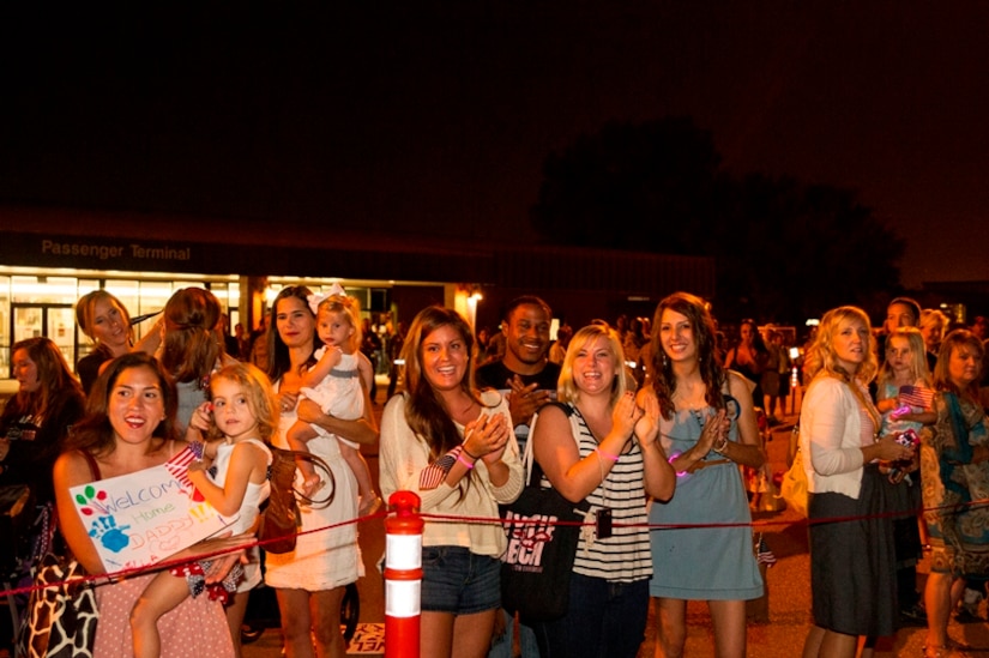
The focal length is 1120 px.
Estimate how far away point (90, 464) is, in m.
3.92
